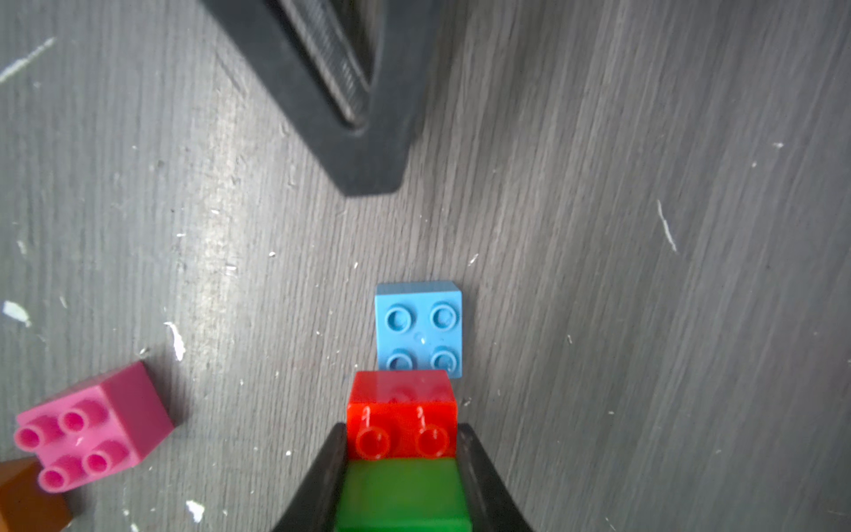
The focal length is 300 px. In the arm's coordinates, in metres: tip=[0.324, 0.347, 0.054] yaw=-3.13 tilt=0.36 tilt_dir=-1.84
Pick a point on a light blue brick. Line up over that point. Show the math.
Light blue brick: pixel (418, 326)
Where the gripper would land: (415, 437)
Gap right in the picture ≈ 0.003 m
Gap up in the picture ≈ 0.029 m
Picture right, in the arm's axes = (cos(yaw), sin(yaw)) = (cos(-3.13), sin(-3.13)) = (-1.000, -0.012)
Picture up, in the arm's axes = (-sin(yaw), cos(yaw)) = (0.012, -1.000)
Move = gap right * picture right + gap up * picture up = 0.003 * (-1.000, -0.012) + 0.029 * (0.012, -1.000) = (-0.003, -0.029) m
Goal = tip + move = (0.324, 0.347) + (-0.003, -0.029) = (0.321, 0.318) m
Distance to move = sqrt((-0.003)^2 + (-0.029)^2) = 0.029 m
Already lined up (within 0.02 m)? 0.029 >= 0.02, so no
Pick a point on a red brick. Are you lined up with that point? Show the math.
Red brick: pixel (401, 391)
Where the gripper would land: (415, 437)
Gap right in the picture ≈ -0.005 m
Gap up in the picture ≈ 0.017 m
Picture right, in the arm's axes = (cos(yaw), sin(yaw)) = (cos(-3.13), sin(-3.13)) = (-1.000, -0.012)
Picture up, in the arm's axes = (-sin(yaw), cos(yaw)) = (0.012, -1.000)
Move = gap right * picture right + gap up * picture up = -0.005 * (-1.000, -0.012) + 0.017 * (0.012, -1.000) = (0.005, -0.017) m
Goal = tip + move = (0.324, 0.347) + (0.005, -0.017) = (0.329, 0.330) m
Distance to move = sqrt(0.005^2 + (-0.017)^2) = 0.018 m
Lined up (within 0.02 m)? 0.018 < 0.02, so yes
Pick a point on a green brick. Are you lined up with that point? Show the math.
Green brick: pixel (403, 493)
Where the gripper would land: (415, 437)
Gap right in the picture ≈ -0.005 m
Gap up in the picture ≈ 0.001 m
Picture right, in the arm's axes = (cos(yaw), sin(yaw)) = (cos(-3.13), sin(-3.13)) = (-1.000, -0.012)
Picture up, in the arm's axes = (-sin(yaw), cos(yaw)) = (0.012, -1.000)
Move = gap right * picture right + gap up * picture up = -0.005 * (-1.000, -0.012) + 0.001 * (0.012, -1.000) = (0.005, -0.001) m
Goal = tip + move = (0.324, 0.347) + (0.005, -0.001) = (0.329, 0.346) m
Distance to move = sqrt(0.005^2 + (-0.001)^2) = 0.005 m
Lined up (within 0.02 m)? 0.005 < 0.02, so yes
